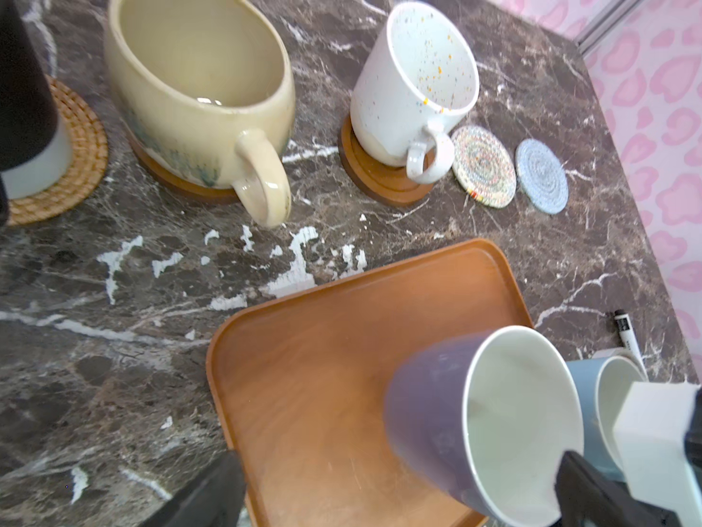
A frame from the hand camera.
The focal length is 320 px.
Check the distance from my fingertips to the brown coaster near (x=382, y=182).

26.8 centimetres

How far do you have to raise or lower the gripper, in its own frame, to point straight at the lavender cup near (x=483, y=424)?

down 9.6 centimetres

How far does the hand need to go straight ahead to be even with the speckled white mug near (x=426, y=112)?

21.5 centimetres

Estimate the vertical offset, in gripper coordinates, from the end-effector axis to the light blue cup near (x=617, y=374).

down 9.9 centimetres

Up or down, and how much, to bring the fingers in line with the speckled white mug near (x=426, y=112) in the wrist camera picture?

up 8.8 centimetres

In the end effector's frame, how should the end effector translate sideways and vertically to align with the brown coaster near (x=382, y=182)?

left 1.1 centimetres / up 3.1 centimetres

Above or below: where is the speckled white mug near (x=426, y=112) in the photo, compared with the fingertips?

above

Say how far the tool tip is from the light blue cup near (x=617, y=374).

26.2 centimetres

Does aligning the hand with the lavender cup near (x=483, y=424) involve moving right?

yes

